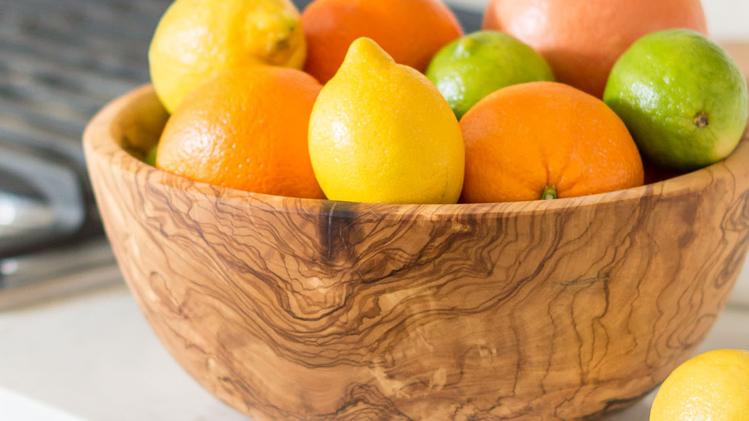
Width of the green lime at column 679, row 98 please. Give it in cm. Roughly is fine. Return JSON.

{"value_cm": 5}

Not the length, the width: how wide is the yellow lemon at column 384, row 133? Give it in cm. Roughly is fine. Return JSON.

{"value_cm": 7}

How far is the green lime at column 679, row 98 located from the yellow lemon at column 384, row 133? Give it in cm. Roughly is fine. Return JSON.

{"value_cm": 14}

